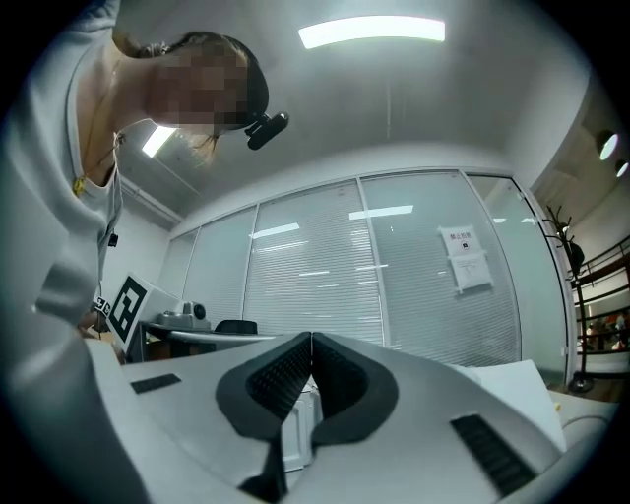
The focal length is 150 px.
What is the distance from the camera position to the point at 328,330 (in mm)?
891

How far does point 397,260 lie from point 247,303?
46.80 inches

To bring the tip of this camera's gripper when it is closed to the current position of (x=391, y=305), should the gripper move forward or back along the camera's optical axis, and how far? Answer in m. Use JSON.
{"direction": "forward", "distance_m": 0.736}

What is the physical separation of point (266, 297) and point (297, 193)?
105.8cm

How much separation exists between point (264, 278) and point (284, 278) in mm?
195

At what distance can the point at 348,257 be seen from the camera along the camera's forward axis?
104.0 centimetres

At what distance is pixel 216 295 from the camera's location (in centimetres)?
127.6

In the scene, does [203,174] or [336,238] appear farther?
[203,174]

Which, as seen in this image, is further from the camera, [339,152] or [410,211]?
[339,152]

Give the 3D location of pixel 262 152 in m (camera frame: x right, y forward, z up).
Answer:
(-0.773, 1.838, 1.545)

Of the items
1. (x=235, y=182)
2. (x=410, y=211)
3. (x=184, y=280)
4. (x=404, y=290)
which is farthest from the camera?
(x=235, y=182)

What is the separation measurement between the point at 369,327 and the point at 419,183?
1.27m

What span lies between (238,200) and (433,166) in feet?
7.45

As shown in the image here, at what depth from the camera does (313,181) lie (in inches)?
57.38

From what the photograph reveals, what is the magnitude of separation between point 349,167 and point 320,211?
2.035ft

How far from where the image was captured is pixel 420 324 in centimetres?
74.2

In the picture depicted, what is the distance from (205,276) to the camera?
1.43 meters

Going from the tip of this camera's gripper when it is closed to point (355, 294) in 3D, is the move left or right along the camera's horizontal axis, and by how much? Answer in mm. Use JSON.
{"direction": "right", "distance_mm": 268}

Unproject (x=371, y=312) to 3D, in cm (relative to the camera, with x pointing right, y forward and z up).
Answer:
(34.7, 85.8, -33.7)

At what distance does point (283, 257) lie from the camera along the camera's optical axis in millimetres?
1207

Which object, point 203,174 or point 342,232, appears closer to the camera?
point 342,232

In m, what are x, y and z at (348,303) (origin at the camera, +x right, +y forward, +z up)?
(0.215, 0.921, -0.294)

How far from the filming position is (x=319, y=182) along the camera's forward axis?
4.670 feet

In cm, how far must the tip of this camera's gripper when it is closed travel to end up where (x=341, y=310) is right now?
87.6

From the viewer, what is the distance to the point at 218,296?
1265 millimetres

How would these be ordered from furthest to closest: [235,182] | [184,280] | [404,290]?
[235,182] > [184,280] > [404,290]

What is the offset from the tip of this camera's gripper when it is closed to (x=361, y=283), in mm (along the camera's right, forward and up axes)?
(310, 837, -118)
